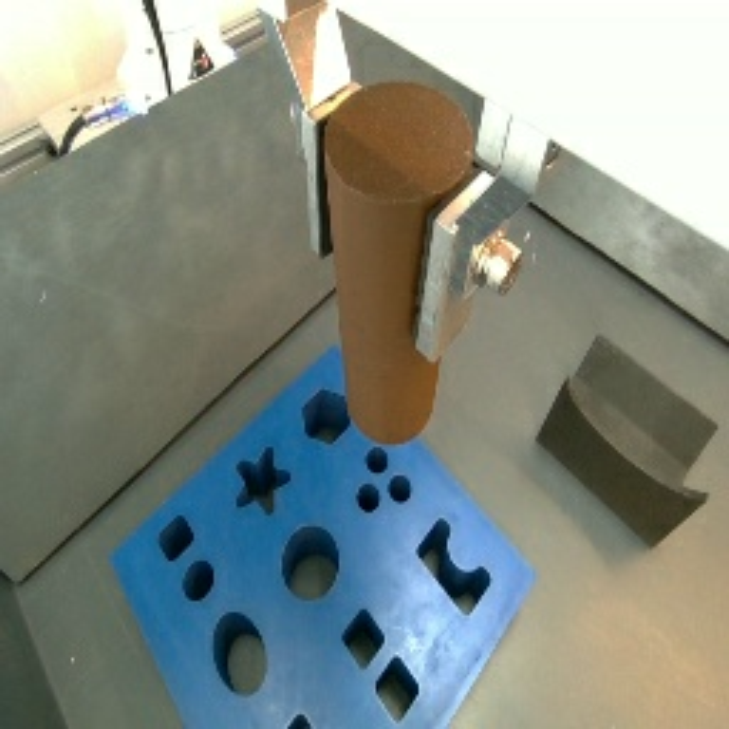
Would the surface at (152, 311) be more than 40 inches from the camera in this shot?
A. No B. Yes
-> A. No
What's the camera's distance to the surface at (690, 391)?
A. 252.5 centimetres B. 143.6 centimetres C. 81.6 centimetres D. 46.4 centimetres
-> D. 46.4 centimetres
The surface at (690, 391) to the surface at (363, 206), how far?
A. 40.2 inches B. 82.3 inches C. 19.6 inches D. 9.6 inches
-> C. 19.6 inches
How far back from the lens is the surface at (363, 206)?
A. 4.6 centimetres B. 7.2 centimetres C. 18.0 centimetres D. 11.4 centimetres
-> D. 11.4 centimetres
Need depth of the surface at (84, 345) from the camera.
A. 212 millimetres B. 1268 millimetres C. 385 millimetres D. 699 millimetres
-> C. 385 millimetres
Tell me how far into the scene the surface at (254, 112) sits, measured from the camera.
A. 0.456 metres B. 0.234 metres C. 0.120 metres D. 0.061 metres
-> A. 0.456 metres
